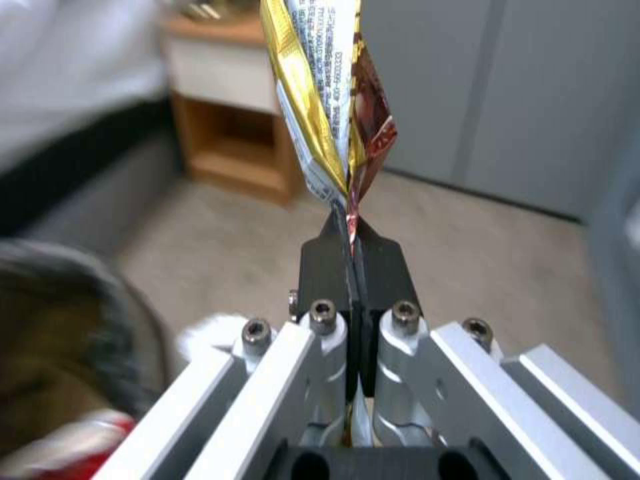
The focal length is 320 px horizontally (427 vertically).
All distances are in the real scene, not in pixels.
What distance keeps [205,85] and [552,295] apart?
108.6 cm

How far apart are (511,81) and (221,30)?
856 millimetres

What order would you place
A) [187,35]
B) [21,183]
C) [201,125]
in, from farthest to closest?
[201,125], [187,35], [21,183]

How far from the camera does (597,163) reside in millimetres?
954

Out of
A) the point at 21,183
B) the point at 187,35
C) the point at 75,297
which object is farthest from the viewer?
the point at 187,35

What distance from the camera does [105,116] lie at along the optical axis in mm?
884

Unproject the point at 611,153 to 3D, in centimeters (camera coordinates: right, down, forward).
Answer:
(85.5, -18.6, 93.2)

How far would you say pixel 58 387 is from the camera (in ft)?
1.40

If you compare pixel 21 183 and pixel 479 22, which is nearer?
pixel 21 183

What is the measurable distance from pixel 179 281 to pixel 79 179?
0.32 m

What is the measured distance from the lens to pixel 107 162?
920 millimetres

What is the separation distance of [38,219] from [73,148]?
0.15 meters

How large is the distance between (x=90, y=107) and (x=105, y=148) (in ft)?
0.38

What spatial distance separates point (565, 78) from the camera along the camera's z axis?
2.962 ft

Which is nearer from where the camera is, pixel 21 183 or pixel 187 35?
pixel 21 183

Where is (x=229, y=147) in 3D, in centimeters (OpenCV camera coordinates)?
(-33.8, -25.7, 122.1)

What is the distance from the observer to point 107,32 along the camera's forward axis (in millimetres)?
827

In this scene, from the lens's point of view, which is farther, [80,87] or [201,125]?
[201,125]

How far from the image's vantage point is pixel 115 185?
962 millimetres

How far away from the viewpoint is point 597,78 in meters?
0.87

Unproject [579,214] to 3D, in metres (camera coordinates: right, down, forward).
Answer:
(0.851, -0.057, 1.041)

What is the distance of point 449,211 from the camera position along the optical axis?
1.10 m

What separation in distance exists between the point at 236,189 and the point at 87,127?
45.3cm
